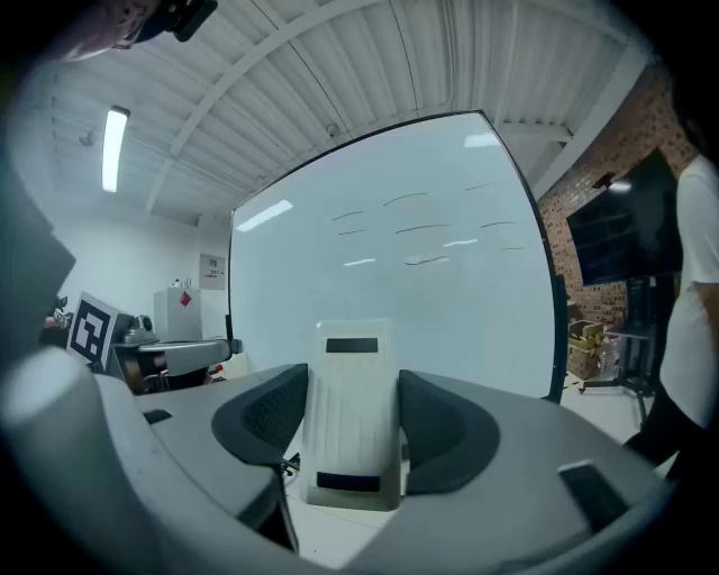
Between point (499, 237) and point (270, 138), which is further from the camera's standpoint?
point (270, 138)

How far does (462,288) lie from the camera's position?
36.1cm

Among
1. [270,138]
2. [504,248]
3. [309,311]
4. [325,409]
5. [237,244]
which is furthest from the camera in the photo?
[270,138]

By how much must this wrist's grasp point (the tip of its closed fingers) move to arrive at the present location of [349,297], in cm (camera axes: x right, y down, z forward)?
(-2.0, -2.3, 35.9)

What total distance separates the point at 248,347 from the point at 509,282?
924mm

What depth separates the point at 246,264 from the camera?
66.1 centimetres

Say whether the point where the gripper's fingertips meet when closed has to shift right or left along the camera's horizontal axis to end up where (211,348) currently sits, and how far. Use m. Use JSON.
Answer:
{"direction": "left", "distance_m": 0.159}

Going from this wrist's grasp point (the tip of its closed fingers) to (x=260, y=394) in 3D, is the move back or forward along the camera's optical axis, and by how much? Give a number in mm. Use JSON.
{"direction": "back", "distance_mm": 51}

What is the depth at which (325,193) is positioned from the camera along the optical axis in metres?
0.52

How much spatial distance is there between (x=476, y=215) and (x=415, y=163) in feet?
0.75

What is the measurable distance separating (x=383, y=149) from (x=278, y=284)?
579 mm

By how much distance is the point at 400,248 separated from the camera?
42.0cm

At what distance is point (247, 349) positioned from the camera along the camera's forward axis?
0.64 metres

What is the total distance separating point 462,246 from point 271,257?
0.63 m

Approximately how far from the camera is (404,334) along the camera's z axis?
0.41m

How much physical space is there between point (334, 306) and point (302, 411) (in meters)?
0.40

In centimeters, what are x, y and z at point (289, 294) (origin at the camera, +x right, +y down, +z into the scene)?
(-23.9, 2.9, 55.1)

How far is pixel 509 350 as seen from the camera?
12.09 inches

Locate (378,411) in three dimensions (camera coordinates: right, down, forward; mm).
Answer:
(10, 67, 79)

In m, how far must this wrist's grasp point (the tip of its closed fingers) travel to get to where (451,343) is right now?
0.35

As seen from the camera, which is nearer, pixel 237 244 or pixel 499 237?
pixel 499 237

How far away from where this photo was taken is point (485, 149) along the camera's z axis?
13.20 inches

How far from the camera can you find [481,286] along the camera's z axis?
344 mm

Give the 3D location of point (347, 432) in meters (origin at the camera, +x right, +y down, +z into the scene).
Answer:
(-0.006, 0.077, 0.073)

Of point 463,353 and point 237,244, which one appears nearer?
point 463,353

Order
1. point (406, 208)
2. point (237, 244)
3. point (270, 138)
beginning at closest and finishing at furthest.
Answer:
point (406, 208)
point (237, 244)
point (270, 138)

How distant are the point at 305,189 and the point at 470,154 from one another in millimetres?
550
